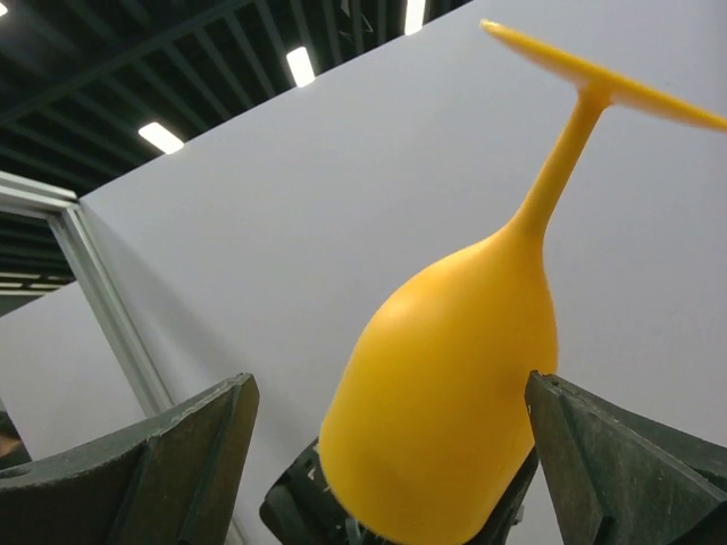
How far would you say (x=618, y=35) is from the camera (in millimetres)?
608

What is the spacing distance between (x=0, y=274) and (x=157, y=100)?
2041 mm

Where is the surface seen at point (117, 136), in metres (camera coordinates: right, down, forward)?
(-1.278, -0.707, 2.662)

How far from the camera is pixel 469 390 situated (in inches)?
5.72

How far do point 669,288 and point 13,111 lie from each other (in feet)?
8.321

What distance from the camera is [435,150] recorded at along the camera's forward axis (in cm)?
61.9

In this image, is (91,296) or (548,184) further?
(91,296)

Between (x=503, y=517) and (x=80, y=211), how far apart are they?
2.131 feet

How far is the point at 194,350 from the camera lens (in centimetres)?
66.8

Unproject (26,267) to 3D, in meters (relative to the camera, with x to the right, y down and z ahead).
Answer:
(-2.449, -0.036, 3.748)

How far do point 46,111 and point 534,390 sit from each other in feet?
8.783

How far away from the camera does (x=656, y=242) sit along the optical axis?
608 millimetres

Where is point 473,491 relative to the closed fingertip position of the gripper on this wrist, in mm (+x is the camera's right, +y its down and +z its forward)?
(26, 41, 4)

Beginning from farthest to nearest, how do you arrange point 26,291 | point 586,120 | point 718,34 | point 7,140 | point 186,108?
1. point 26,291
2. point 186,108
3. point 7,140
4. point 718,34
5. point 586,120

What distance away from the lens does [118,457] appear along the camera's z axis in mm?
78

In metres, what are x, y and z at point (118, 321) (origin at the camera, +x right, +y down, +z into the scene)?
(-0.304, 0.062, 0.635)

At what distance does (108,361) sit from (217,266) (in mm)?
314

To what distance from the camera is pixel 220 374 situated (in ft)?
2.182

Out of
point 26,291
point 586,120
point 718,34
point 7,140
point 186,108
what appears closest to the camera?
point 586,120

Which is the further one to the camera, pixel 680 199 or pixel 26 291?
pixel 26 291

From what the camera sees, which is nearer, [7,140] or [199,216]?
[199,216]

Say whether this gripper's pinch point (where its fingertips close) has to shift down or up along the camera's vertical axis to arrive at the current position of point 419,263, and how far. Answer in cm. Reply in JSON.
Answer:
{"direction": "up", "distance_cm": 3.9}

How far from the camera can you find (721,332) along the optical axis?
596 millimetres

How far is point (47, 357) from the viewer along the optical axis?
33.08 inches

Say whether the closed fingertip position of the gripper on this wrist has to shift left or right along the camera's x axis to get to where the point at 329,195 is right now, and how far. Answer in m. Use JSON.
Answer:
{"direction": "left", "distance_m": 0.051}

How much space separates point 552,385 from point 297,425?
57.5 centimetres

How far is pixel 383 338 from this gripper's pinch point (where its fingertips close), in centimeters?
1.3
